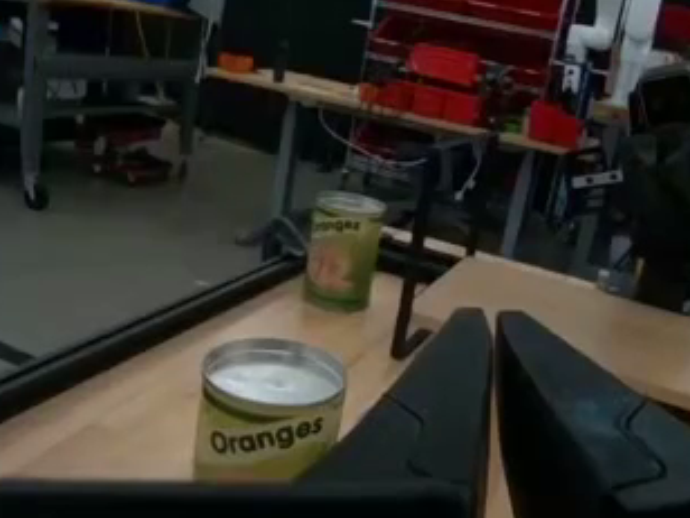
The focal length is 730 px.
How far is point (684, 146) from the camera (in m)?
0.561
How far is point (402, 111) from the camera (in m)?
3.406
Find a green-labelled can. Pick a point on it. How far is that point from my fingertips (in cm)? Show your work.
Where the fingertips would meet: at (504, 352), depth: about 11.0 cm
Green-labelled can: at (350, 214), depth: about 68.7 cm
Forward = object depth - fingertip depth = 68.7 - 11.0 = 57.7 cm
Right of the fingertips: about -9.2 cm
Down from the fingertips: about -3.0 cm
Straight-line distance = sqrt(forward^2 + right^2 + down^2) = sqrt(57.7^2 + (-9.2)^2 + (-3.0)^2) = 58.5 cm
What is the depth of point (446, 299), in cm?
63.2
